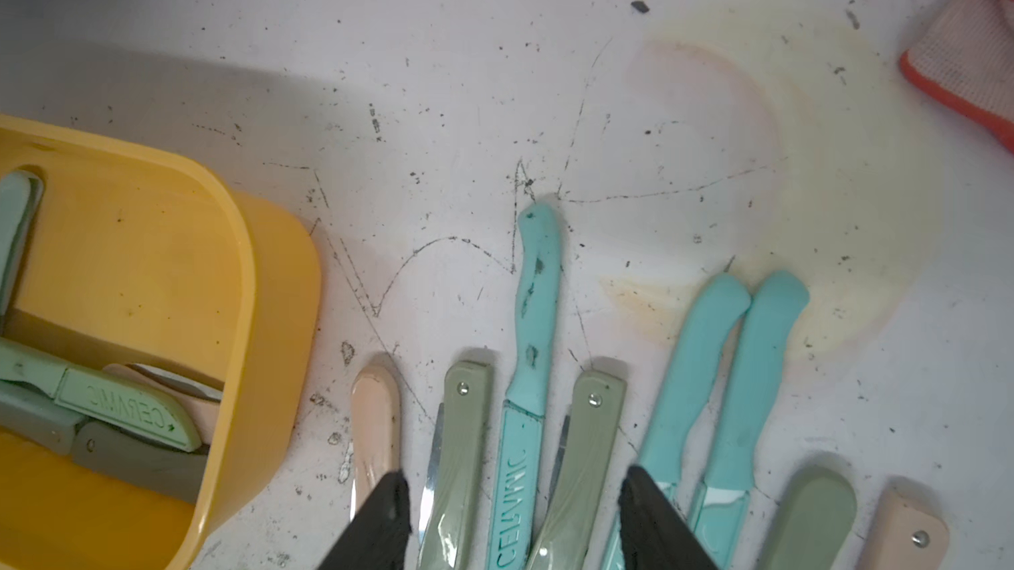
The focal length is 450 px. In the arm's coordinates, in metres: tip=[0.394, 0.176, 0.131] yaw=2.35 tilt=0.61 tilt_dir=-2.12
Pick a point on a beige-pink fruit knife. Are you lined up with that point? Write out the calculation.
Beige-pink fruit knife: pixel (904, 551)
Where the gripper would land if it went straight down: (550, 398)
Gap right in the picture ≈ 0.133 m
Gap up in the picture ≈ -0.047 m
Picture right, in the arm's axes = (cos(yaw), sin(yaw)) = (cos(2.35), sin(2.35)) = (-0.703, 0.711)
Picture up, in the arm's axes = (-sin(yaw), cos(yaw)) = (-0.711, -0.703)
Move = gap right × picture right + gap up × picture up = 0.133 × (-0.703, 0.711) + (-0.047) × (-0.711, -0.703) = (-0.060, 0.128) m
Goal = tip + move = (0.394, 0.176) + (-0.060, 0.128) = (0.334, 0.304) m
Distance to move = √((-0.060)² + 0.128²) = 0.141 m
Lined up (within 0.02 m)? 0.141 ≥ 0.02, so no
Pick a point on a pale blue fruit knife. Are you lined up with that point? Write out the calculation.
Pale blue fruit knife: pixel (538, 222)
Where the gripper would land if it went straight down: (550, 398)
Gap right in the picture ≈ -0.004 m
Gap up in the picture ≈ 0.073 m
Picture right, in the arm's axes = (cos(yaw), sin(yaw)) = (cos(2.35), sin(2.35)) = (-0.703, 0.711)
Picture up, in the arm's axes = (-sin(yaw), cos(yaw)) = (-0.711, -0.703)
Move = gap right × picture right + gap up × picture up = -0.004 × (-0.703, 0.711) + 0.073 × (-0.711, -0.703) = (-0.049, -0.054) m
Goal = tip + move = (0.394, 0.176) + (-0.049, -0.054) = (0.345, 0.122) m
Distance to move = √((-0.049)² + (-0.054)²) = 0.073 m
Lined up (within 0.02 m)? 0.073 ≥ 0.02, so no
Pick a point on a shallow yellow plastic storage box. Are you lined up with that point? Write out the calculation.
Shallow yellow plastic storage box: pixel (168, 275)
Where the gripper would land if it went straight down: (550, 398)
Gap right in the picture ≈ -0.205 m
Gap up in the picture ≈ 0.052 m
Picture right, in the arm's axes = (cos(yaw), sin(yaw)) = (cos(2.35), sin(2.35)) = (-0.703, 0.711)
Picture up, in the arm's axes = (-sin(yaw), cos(yaw)) = (-0.711, -0.703)
Move = gap right × picture right + gap up × picture up = -0.205 × (-0.703, 0.711) + 0.052 × (-0.711, -0.703) = (0.107, -0.182) m
Goal = tip + move = (0.394, 0.176) + (0.107, -0.182) = (0.501, -0.006) m
Distance to move = √(0.107² + (-0.182)²) = 0.211 m
Lined up (within 0.02 m)? 0.211 ≥ 0.02, so no
